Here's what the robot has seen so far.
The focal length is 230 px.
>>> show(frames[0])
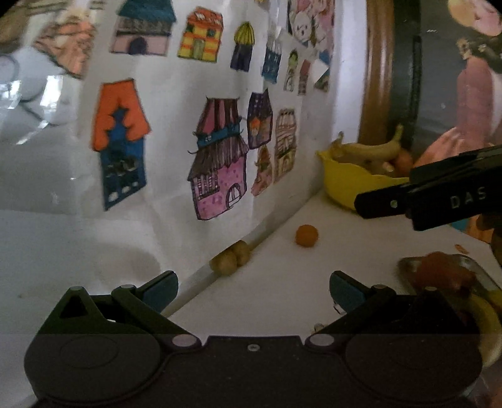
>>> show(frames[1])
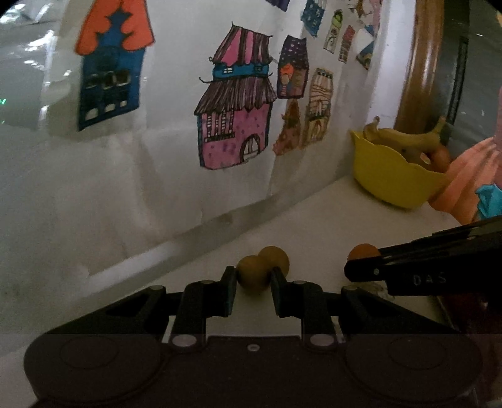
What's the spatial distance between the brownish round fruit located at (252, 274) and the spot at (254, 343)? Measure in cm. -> I get 10.0 centimeters.
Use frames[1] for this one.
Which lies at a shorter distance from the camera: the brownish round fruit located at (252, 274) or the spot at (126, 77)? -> Pretty sure it's the spot at (126, 77).
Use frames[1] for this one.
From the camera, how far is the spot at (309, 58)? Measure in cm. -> I'd say 20.1 centimeters.
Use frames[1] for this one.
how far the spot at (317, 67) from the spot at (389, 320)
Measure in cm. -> 25.9 centimeters
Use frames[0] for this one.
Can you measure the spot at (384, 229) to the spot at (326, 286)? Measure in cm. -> Roughly 22.6 centimeters.
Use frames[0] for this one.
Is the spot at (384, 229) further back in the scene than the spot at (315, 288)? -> yep
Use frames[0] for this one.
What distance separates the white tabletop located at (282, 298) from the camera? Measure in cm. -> Roughly 24.1 centimeters from the viewpoint.
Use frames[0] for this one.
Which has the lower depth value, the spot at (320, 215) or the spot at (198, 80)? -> Looks like the spot at (198, 80).
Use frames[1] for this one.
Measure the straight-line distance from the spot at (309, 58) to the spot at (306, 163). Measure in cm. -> I'd say 13.9 centimeters.
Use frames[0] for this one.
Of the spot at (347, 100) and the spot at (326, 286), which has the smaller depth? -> The spot at (326, 286) is the nearer one.
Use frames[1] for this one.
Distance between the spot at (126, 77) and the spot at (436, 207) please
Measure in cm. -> Roughly 86.7 centimeters.
